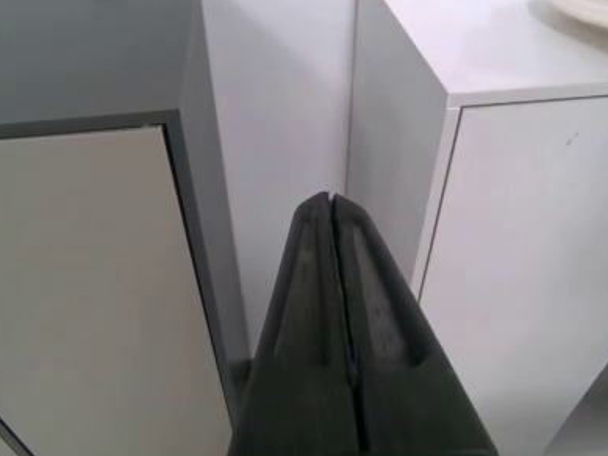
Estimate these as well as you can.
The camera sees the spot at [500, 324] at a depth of 476 millimeters.
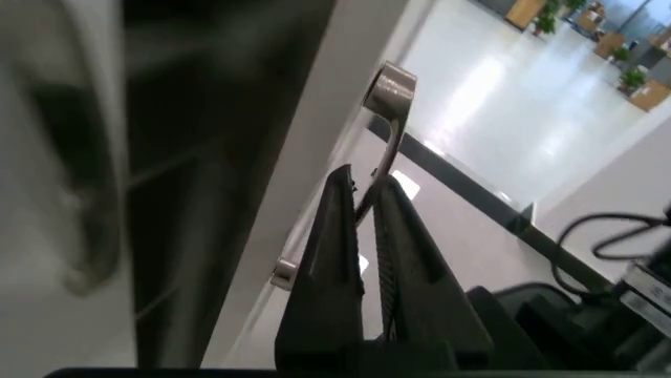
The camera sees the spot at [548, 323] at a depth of 255 millimeters.
